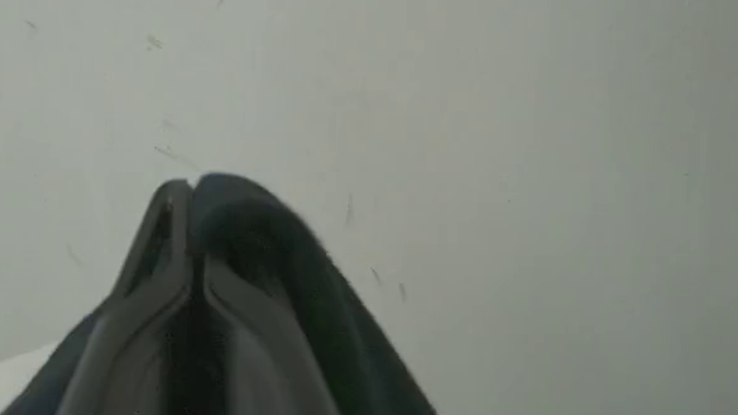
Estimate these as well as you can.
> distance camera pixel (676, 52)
Approximately 0.430 metres.
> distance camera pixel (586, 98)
Approximately 0.444 metres.
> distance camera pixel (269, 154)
Approximately 0.484 metres.
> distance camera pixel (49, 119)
Approximately 0.501 metres.
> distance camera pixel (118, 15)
Approximately 0.463 metres.
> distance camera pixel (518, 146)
Approximately 0.460 metres.
